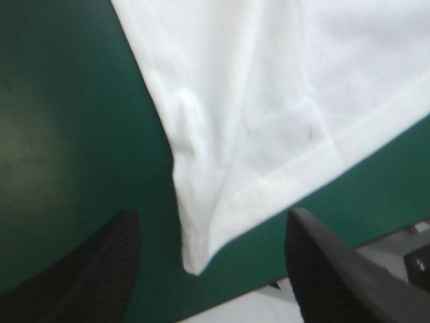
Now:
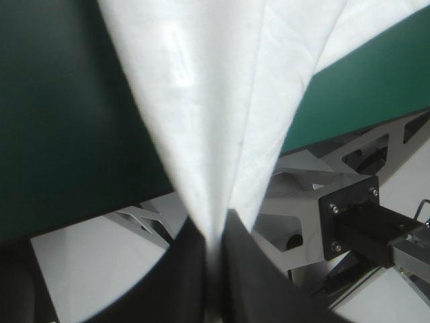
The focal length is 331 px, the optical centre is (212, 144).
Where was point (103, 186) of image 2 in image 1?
[204, 285]
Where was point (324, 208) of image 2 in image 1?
[409, 262]
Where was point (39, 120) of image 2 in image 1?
[159, 248]
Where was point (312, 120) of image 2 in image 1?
[375, 213]
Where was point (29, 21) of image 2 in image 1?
[148, 190]
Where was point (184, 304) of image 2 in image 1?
on the gripper
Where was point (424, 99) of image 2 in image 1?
out of view
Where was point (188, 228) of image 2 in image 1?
on the gripper
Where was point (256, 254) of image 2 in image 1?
on the gripper
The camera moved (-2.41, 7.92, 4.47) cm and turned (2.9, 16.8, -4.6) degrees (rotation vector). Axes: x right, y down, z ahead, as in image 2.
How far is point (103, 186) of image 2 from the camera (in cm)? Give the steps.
In image 1: (204, 285)
Lens distortion: small
Without the rotation = (204, 285) rotated by (-2.9, -16.8, 4.6) degrees = (89, 309)
Disparity in y = 309 − 186 = 123 px
Pixels from centre = 309 − 144 = 165 px
Depth = (focal length × move down − pixels from centre × move ahead) ÷ disparity = (331 × 7.92 − 165 × 4.47) ÷ 123 = (2621.52 − 737.55) ÷ 123 = 1883.97 ÷ 123 = 15.3 cm
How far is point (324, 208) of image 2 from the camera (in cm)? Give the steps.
In image 1: (409, 262)
Lens distortion: small
Without the rotation = (409, 262) rotated by (-2.9, -16.8, 4.6) degrees = (287, 277)
Disparity in y = 277 − 208 = 69 px
Pixels from centre = 277 − 144 = 133 px
Depth = (focal length × move down − pixels from centre × move ahead) ÷ disparity = (331 × 7.92 − 133 × 4.47) ÷ 69 = (2621.52 − 594.51) ÷ 69 = 2027.01 ÷ 69 = 29.4 cm
